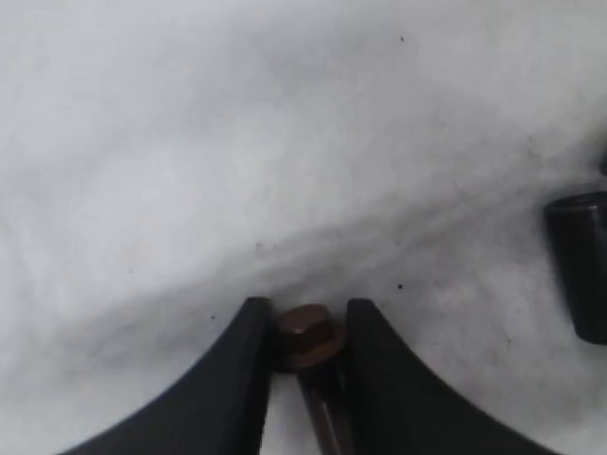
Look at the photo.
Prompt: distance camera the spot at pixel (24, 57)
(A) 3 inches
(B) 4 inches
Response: B

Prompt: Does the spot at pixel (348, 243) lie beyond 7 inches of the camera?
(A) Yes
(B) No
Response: B

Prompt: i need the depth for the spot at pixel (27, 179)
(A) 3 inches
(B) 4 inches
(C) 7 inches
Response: B

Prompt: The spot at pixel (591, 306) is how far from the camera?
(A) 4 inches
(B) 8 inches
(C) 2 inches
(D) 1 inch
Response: A

